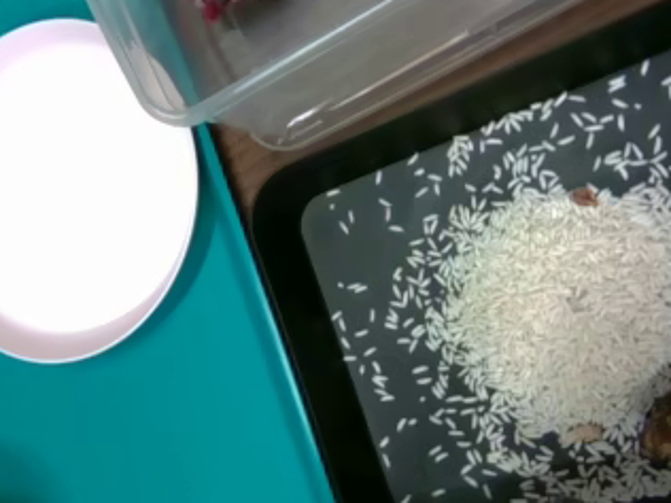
sensor-to-point <13, 204> distance: 14.9 inches
point <130, 499> vs point <667, 71> depth delta: 2.2 inches
more remote of point <18, 196> and point <570, 493>: Point <18, 196>
point <604, 71> z distance from camera: 12.0 inches
depth at point <402, 257>: 12.9 inches
point <130, 499> ↔ point <13, 204> distance: 7.2 inches
